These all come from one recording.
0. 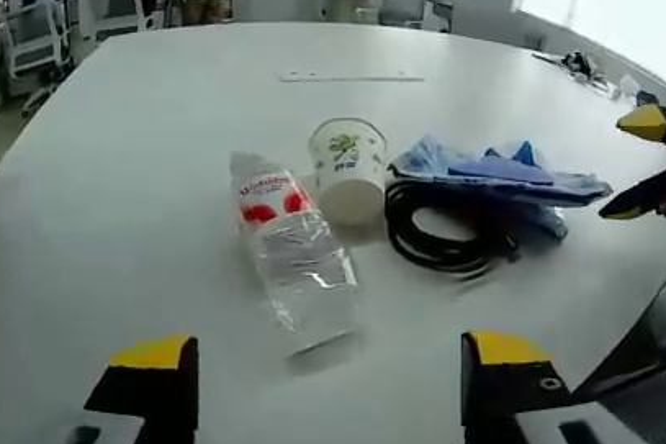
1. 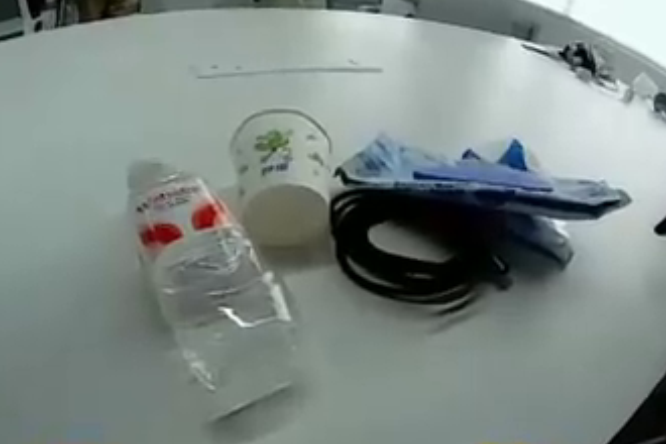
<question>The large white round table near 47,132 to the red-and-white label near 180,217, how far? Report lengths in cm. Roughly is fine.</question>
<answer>30 centimetres</answer>
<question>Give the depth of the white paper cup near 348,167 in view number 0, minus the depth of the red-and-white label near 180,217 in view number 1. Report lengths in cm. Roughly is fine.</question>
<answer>6 centimetres</answer>
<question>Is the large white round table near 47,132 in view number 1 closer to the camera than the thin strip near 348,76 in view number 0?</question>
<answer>yes</answer>
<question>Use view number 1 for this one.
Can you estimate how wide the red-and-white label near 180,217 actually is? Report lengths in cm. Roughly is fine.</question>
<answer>4 centimetres</answer>
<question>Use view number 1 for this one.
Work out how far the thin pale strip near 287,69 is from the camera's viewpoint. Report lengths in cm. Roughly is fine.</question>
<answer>57 centimetres</answer>
